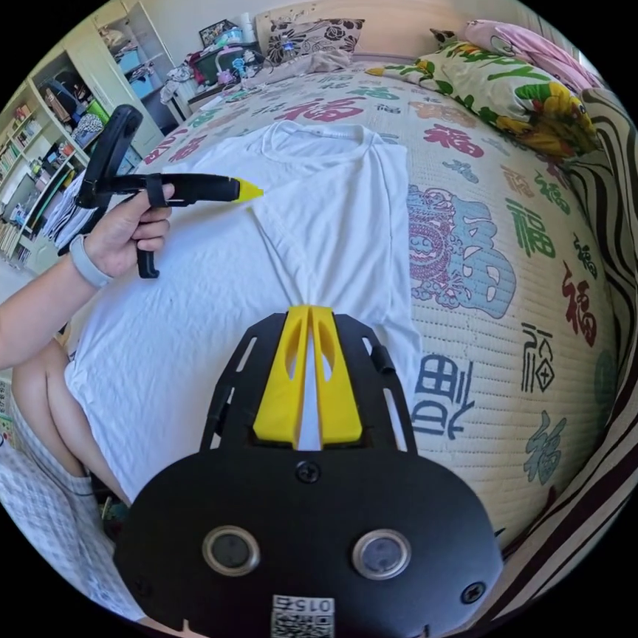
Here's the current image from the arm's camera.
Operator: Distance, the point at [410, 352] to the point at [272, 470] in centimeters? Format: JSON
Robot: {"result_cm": 15.6}
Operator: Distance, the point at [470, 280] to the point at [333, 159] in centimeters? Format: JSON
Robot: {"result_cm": 25.9}
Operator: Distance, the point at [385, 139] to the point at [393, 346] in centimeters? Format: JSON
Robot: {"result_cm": 35.7}
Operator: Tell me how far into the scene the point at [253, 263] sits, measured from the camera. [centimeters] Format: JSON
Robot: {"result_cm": 22.2}
